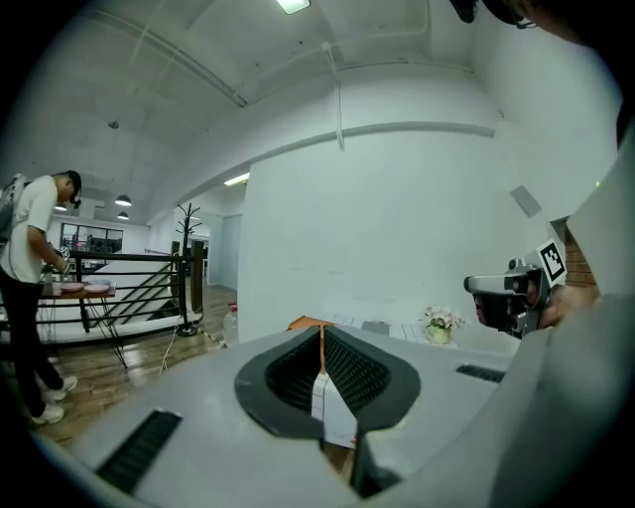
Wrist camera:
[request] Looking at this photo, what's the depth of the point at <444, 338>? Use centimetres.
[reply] approx. 54.5 cm
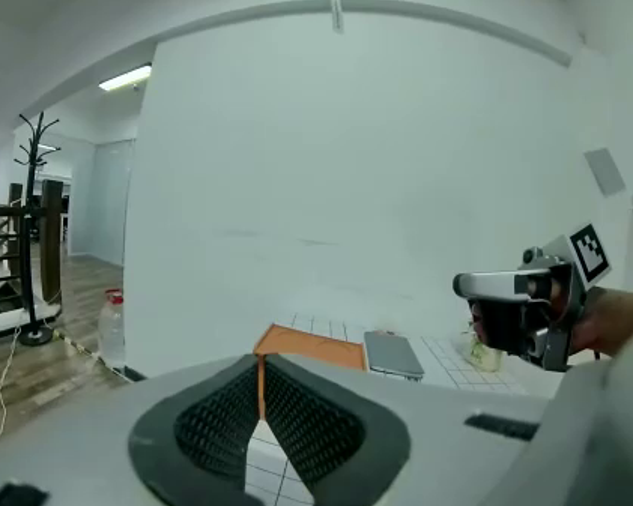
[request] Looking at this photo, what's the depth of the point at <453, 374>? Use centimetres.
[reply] approx. 62.2 cm
